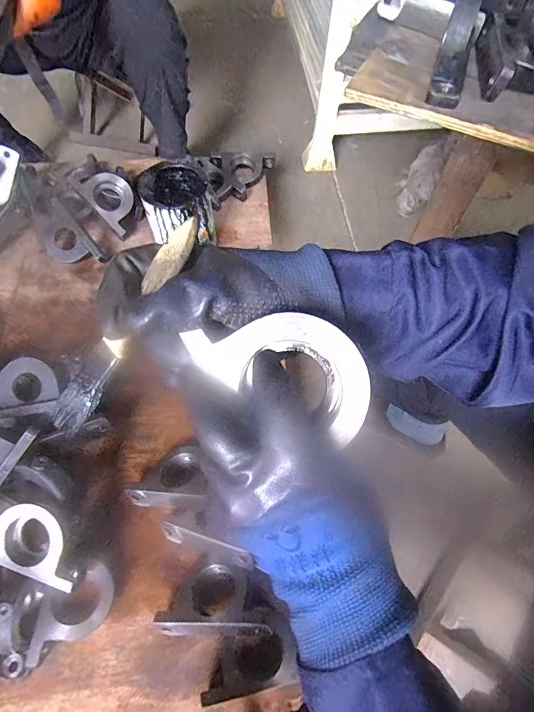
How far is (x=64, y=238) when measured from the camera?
2.621 ft

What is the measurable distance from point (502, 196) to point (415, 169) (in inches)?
15.37

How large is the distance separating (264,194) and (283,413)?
81.0cm

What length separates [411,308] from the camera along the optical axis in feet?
0.90

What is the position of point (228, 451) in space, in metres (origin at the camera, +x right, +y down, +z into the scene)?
(-0.021, 0.051, 0.213)

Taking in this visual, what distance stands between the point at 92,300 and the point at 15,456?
0.35m

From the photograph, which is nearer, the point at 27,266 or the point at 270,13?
the point at 27,266

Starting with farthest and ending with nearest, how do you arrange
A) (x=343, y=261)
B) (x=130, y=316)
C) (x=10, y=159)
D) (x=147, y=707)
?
(x=10, y=159) > (x=147, y=707) > (x=343, y=261) > (x=130, y=316)

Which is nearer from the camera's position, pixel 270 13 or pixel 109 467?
pixel 109 467

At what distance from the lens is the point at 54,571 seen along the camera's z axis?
1.662 ft

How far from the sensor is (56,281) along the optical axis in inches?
31.51

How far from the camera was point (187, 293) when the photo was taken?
0.23m

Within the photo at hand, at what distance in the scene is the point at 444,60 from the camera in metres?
0.46

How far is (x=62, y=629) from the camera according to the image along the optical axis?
518mm

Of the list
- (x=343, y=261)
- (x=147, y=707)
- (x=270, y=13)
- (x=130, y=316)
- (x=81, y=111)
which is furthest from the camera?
(x=270, y=13)

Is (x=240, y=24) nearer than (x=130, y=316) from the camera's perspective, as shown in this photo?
No

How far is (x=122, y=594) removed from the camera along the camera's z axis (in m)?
0.56

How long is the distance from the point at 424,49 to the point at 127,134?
3.096 feet

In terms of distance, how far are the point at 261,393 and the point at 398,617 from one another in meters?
0.13

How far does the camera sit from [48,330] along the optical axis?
754 millimetres

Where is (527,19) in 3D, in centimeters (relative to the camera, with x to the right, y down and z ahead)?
(32.6, -42.2, 49.9)

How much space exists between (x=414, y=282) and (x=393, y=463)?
530 millimetres

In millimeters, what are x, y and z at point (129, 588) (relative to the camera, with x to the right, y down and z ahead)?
(-194, 328, 562)
